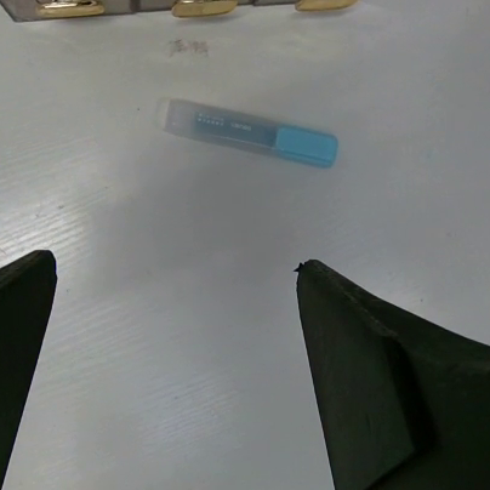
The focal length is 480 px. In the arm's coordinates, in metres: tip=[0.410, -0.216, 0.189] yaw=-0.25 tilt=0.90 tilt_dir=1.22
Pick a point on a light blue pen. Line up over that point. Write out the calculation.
Light blue pen: pixel (194, 120)
Where the gripper would land: (150, 241)
Offset right in the image ≈ 0.026 m
Offset up in the image ≈ 0.079 m
Image right, in the arm's axes = (cos(yaw), sin(yaw)) = (cos(-0.25), sin(-0.25)) = (0.969, -0.247)
Image up, in the arm's axes = (-sin(yaw), cos(yaw)) = (0.247, 0.969)
Move = offset right * image right + offset up * image up = 0.026 * (0.969, -0.247) + 0.079 * (0.247, 0.969) = (0.045, 0.070) m
New position = tip + move = (0.410, -0.216) + (0.045, 0.070) = (0.455, -0.146) m
Distance to move = sqrt(0.045^2 + 0.070^2) = 0.083 m
Lined up before the move (within 0.02 m)? 0.083 >= 0.02, so no
